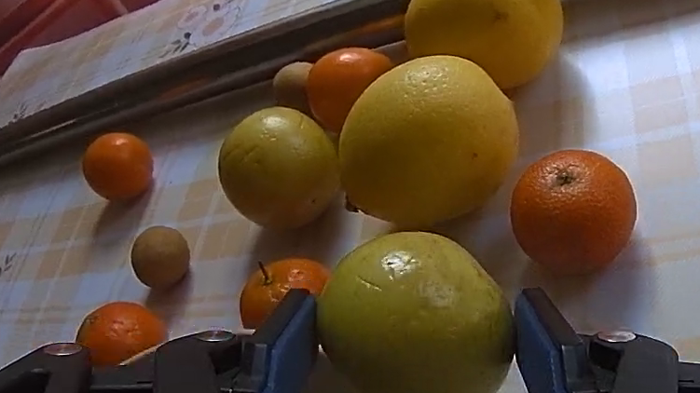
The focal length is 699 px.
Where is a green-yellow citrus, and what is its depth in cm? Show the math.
Pixel: (417, 326)
Edges: (347, 377), (493, 278)
Apparent size = √((493 − 347)² + (377 − 278)²) = 176 px
Actual size ≈ 3.4 cm
Depth = focal length × actual size ÷ apparent size = 699 × 3.4 ÷ 176 = 13.5 cm
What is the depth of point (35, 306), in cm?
32.5
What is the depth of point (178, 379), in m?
0.09
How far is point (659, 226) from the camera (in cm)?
20.7
